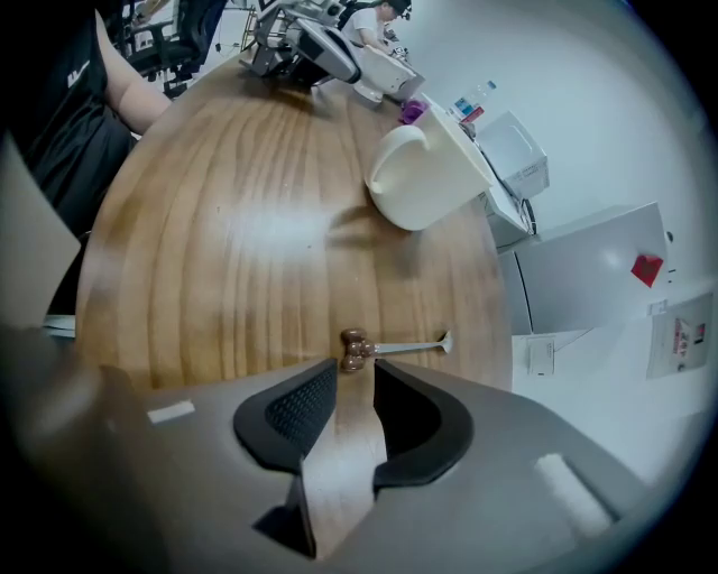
> Tell me the distance from the viewpoint to the point at (311,348). A rough figure will do.
0.10 metres.
> How far from the camera would you say the point at (514,252) is? A rough figure will do.
0.69 metres.
> What depth does the camera see the point at (272,416) at? A rough figure will do.
0.05 metres.
